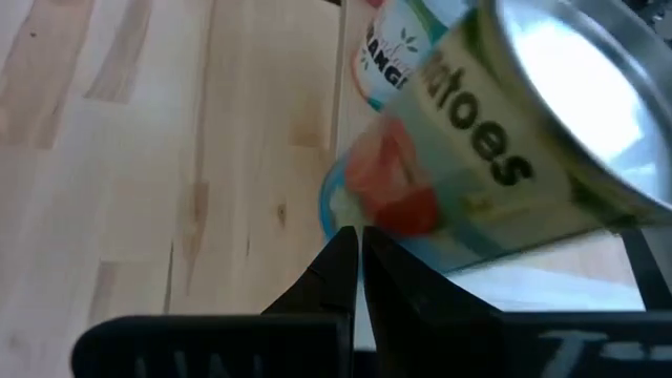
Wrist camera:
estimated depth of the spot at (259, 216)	28.6 centimetres.
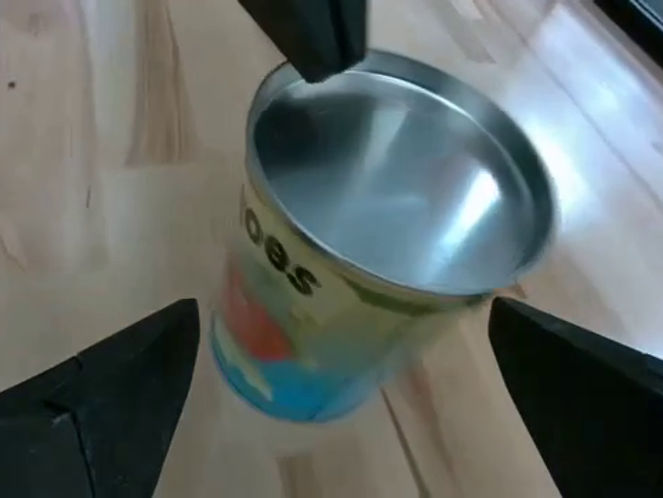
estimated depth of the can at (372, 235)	9.0 centimetres.
